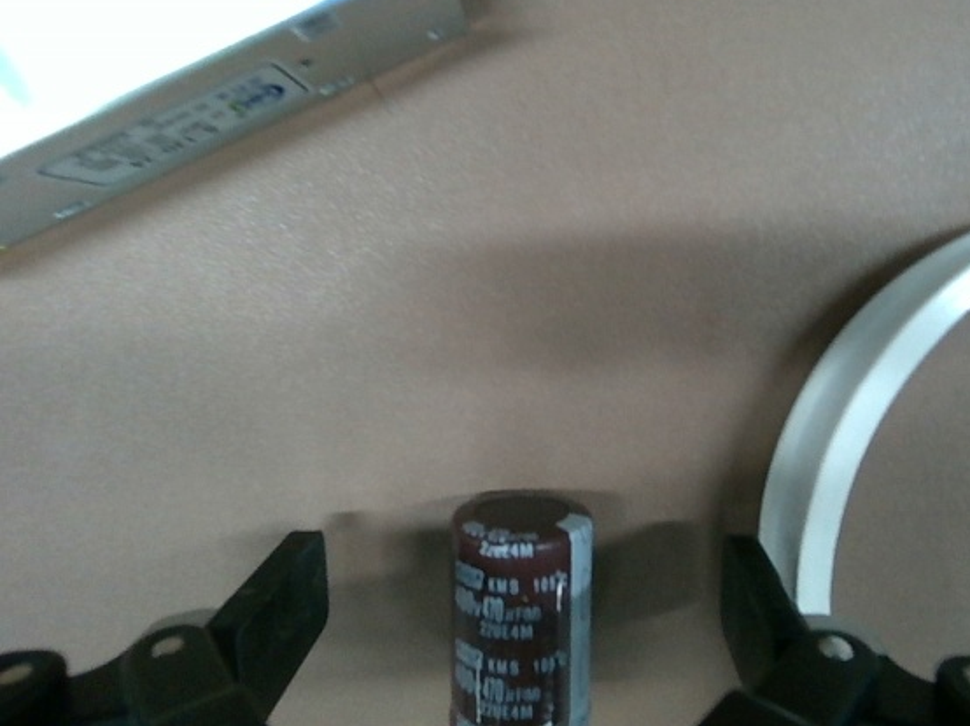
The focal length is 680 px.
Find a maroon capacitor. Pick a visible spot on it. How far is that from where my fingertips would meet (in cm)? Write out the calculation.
Where the fingertips would meet: pixel (523, 571), depth ≈ 16.4 cm
Maroon capacitor: pixel (522, 606), depth ≈ 13.0 cm
Ahead = object depth − fingertip depth = 13.0 − 16.4 = -3.4 cm
Right of the fingertips ≈ 0.2 cm
Down from the fingertips ≈ -0.6 cm
Total distance = √(ahead² + right² + down²) = √((-3.4)² + 0.2² + (-0.6)²) = 3.5 cm
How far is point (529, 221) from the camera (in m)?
0.153
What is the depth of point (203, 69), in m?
0.113
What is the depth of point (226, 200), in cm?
15.0
